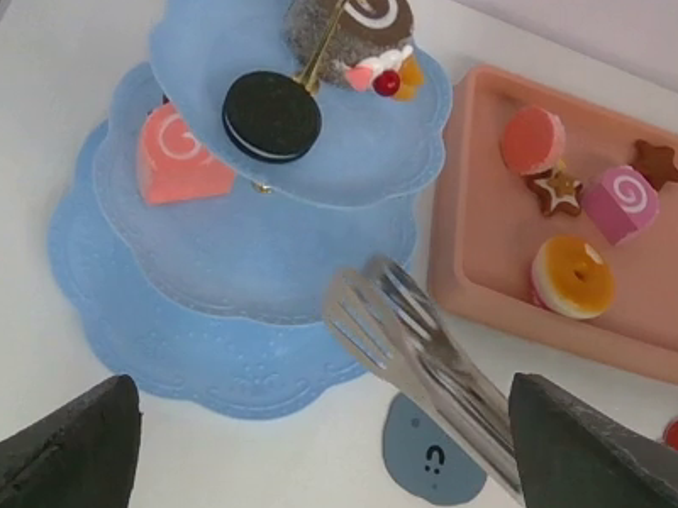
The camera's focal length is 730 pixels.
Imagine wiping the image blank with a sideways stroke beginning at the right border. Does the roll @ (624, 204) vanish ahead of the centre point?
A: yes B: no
A
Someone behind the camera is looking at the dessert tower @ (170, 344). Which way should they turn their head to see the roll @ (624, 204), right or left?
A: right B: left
A
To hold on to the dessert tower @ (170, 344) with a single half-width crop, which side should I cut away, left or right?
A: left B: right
B
